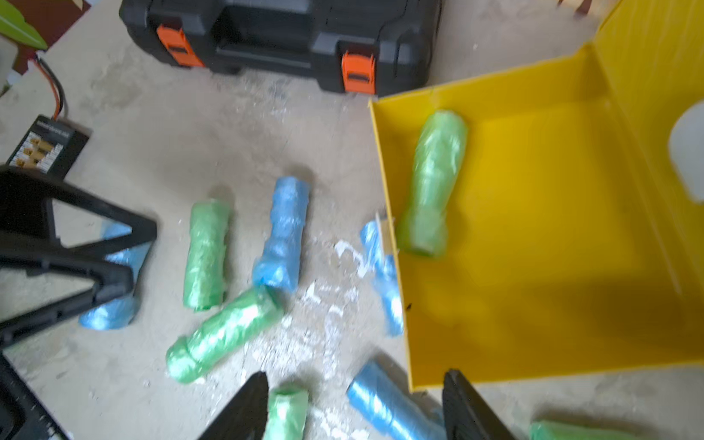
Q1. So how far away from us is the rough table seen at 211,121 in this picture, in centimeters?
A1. 37.7 cm, roughly.

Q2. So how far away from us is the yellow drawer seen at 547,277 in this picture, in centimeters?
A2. 22.2 cm, roughly.

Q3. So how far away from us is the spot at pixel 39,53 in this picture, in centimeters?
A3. 45.9 cm, roughly.

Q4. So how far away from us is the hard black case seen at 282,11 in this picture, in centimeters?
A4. 32.2 cm, roughly.

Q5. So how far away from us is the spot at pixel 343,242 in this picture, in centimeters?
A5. 32.1 cm, roughly.

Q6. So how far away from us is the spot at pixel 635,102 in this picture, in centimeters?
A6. 16.1 cm, roughly.

